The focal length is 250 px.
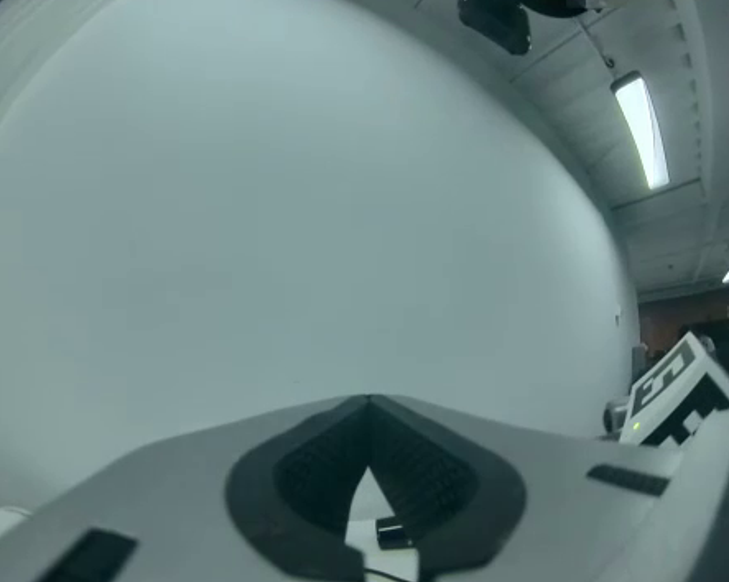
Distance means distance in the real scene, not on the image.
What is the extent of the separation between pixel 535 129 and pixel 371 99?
47.61 inches

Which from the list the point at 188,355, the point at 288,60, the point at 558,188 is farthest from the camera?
the point at 558,188

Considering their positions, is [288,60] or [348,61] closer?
[288,60]

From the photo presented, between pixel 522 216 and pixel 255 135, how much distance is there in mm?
831

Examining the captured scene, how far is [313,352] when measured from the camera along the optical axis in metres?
0.358

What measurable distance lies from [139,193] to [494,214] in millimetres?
799

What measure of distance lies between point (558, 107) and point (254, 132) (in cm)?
195.3

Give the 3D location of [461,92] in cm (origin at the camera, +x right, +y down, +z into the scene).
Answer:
(35.0, -70.8, 70.3)

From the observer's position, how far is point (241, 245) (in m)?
0.325

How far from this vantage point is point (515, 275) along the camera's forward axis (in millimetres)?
664

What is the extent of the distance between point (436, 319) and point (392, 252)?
0.162 m

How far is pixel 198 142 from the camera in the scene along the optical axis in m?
0.302

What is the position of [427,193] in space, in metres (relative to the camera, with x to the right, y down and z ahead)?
(0.140, -0.219, 0.521)

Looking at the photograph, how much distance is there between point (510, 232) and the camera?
68.6 centimetres

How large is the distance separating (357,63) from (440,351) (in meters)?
0.711

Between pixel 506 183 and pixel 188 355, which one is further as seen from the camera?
pixel 506 183

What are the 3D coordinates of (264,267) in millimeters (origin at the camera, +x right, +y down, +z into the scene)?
(-143, -33, 338)

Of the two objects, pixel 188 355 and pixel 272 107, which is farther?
pixel 272 107

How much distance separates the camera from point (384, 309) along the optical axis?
1.398 feet

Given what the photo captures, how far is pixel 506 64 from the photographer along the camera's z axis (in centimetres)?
96.4

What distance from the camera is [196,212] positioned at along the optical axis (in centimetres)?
29.8

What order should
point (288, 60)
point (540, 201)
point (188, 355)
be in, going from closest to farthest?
point (188, 355)
point (288, 60)
point (540, 201)

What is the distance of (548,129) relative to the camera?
124.5cm
